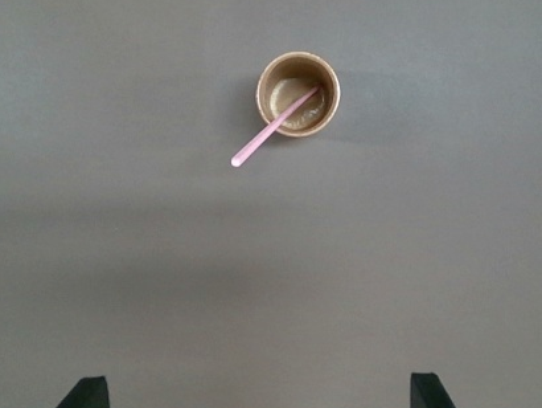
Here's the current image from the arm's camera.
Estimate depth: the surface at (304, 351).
~65 centimetres.
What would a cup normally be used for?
A cup is normally used for holding a drink.
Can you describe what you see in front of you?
I see a plain grey surface with a small brown cup on it, and a thin pink stick-like utensil leaning over the cup's rim. The dark tips of my gripper show at the bottom edge, and the rest of the surface is empty.
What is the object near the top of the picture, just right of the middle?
It is a small round brown cup with a thin pink utensil resting in it.
